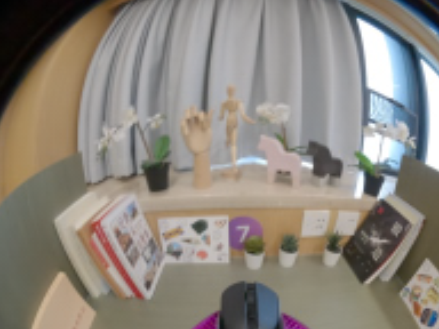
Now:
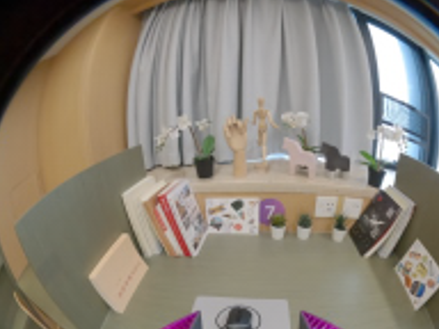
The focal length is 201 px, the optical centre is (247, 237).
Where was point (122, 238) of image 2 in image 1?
[58, 280]
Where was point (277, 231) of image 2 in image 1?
[254, 259]
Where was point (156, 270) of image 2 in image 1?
[105, 317]
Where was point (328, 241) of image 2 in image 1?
[318, 266]
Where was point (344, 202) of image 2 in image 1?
[337, 216]
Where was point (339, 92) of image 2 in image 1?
[325, 85]
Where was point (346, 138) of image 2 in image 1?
[332, 138]
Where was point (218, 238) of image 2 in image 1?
[178, 270]
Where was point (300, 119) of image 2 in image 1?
[281, 112]
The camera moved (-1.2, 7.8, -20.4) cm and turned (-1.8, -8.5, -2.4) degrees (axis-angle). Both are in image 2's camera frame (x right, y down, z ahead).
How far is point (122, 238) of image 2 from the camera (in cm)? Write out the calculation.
In image 1: (58, 280)
Lens distortion: too large to triangulate
Depth: about 60.8 cm
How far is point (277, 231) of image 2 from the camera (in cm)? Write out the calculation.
In image 1: (254, 259)
Lens distortion: small
Without the rotation = (254, 259) rotated by (1.8, 8.5, 2.4) degrees = (283, 254)
Disparity in y = 254 - 231 = 23 px
Pixels from centre = 254 - 237 = 17 px
Depth = (focal length * move down - pixels from centre * move ahead) / disparity = (201 * 7.8 - 17 * (-20.4)) / 23 = (1567.8 - (-346.8)) / 23 = 1914.6 / 23 = 83.2 cm
